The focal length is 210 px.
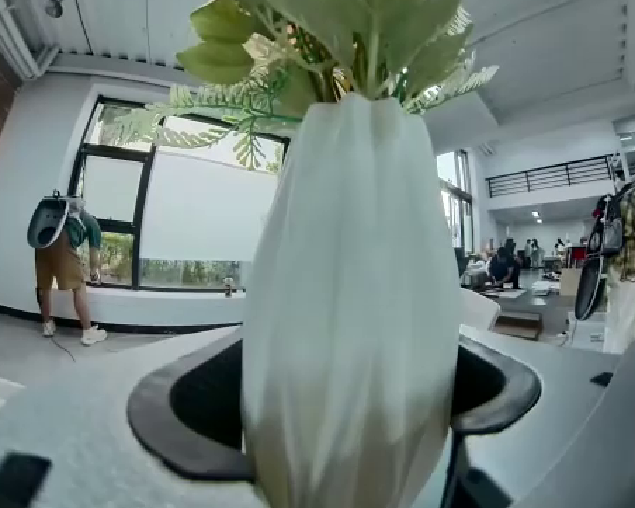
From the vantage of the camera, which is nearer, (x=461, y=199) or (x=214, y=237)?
(x=214, y=237)

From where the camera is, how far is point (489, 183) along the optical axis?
617.0cm

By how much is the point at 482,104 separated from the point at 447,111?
21.56 inches

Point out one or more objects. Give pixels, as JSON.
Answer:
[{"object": "vase", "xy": [349, 317]}]

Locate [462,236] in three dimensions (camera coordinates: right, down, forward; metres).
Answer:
(4.562, -0.453, 5.761)

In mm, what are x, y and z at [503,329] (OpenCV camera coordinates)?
(2032, 921, 1828)

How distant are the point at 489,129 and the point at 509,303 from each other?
2.51m

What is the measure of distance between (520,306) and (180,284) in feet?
13.95

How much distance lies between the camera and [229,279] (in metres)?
2.49

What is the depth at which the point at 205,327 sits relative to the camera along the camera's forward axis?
2214mm

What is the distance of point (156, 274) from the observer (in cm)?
223.0

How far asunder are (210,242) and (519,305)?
4.05 m

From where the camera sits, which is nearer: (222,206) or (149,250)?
(149,250)

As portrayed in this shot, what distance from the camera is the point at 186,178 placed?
2319 mm

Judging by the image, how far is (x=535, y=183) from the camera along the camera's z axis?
15.919 ft

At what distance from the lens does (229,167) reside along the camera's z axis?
2.58m

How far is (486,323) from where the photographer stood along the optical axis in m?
0.39
